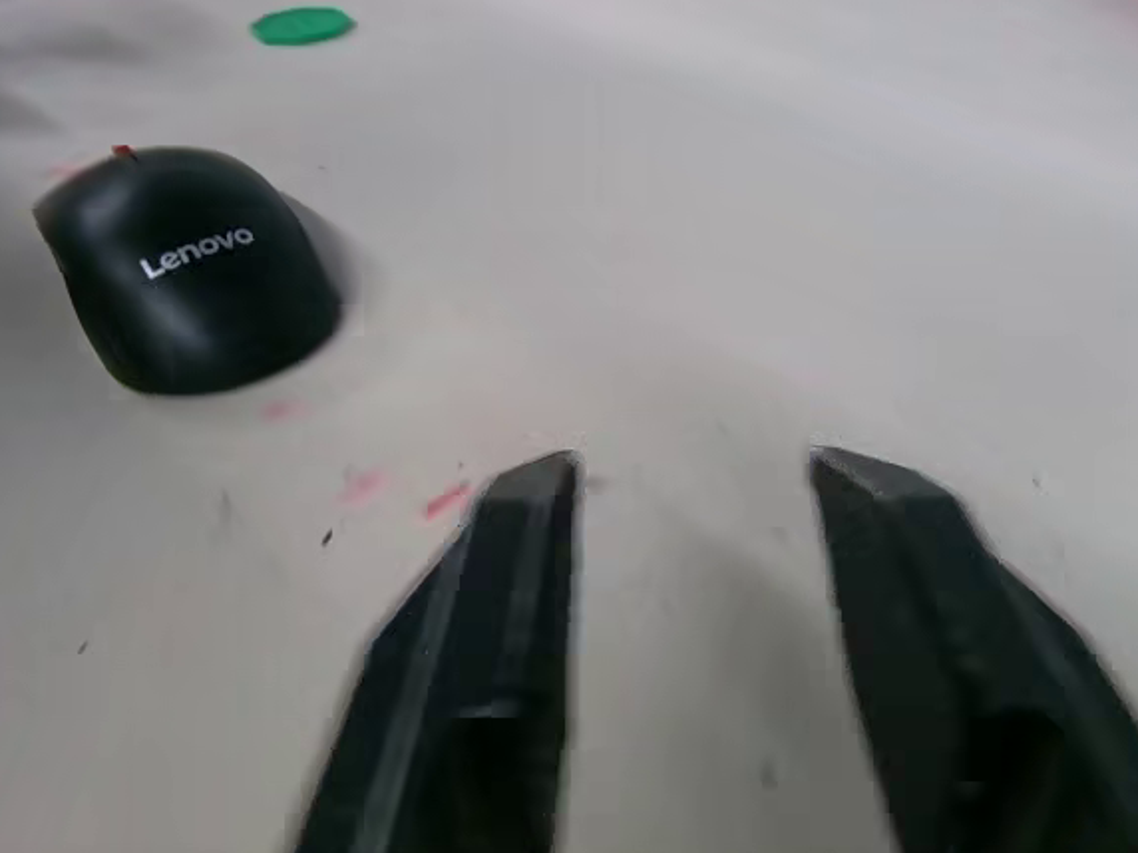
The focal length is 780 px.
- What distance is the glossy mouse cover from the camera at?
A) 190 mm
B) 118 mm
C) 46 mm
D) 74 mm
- A
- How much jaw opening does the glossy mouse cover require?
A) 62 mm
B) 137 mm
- A
